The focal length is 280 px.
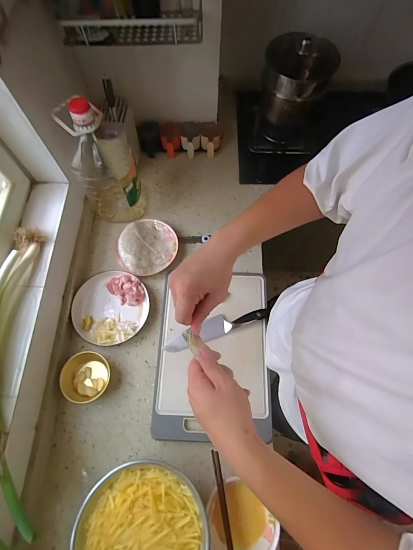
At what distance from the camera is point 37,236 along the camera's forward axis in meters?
0.675

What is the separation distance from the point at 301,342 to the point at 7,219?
0.700m

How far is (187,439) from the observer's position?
64.4 centimetres

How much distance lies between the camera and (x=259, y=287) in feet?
2.590

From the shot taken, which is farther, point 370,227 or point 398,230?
point 370,227

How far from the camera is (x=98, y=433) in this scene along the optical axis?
0.666 metres

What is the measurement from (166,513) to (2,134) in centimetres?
86.1

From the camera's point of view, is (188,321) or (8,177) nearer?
(188,321)

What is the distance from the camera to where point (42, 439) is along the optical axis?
0.636m

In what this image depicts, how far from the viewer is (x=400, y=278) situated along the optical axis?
25.4cm

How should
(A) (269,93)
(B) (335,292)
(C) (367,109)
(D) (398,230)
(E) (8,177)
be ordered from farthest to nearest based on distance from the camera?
(C) (367,109)
(A) (269,93)
(E) (8,177)
(B) (335,292)
(D) (398,230)

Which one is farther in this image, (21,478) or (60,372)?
(60,372)

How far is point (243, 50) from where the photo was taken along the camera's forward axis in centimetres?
113.7

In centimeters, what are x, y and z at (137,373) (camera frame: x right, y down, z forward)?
(-17.8, 25.2, 71.9)

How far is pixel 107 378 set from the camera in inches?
27.83

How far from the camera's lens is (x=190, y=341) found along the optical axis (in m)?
0.390

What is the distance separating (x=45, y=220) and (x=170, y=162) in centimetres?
45.1

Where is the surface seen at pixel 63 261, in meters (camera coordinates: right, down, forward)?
(-0.380, -0.035, 0.745)

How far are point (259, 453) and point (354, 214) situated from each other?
0.317 m

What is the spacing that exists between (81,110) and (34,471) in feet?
2.567

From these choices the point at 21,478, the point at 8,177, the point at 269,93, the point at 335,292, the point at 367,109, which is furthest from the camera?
the point at 367,109

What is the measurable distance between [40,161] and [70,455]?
70.2cm

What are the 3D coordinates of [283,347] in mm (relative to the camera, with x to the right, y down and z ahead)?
(164, 155, 599)
